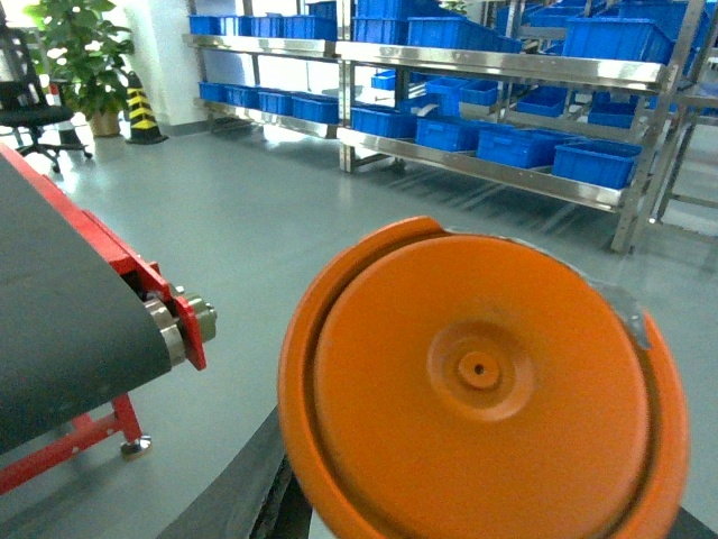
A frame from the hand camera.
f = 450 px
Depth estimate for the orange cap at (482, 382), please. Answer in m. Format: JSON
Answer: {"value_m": 0.072}
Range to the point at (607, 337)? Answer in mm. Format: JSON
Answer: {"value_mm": 69}
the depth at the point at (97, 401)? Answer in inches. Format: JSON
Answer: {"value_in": 18.6}
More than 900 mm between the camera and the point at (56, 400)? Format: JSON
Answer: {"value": false}
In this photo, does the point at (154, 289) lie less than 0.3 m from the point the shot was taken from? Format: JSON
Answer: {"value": false}
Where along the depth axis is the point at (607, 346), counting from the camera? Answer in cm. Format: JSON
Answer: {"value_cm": 6.9}
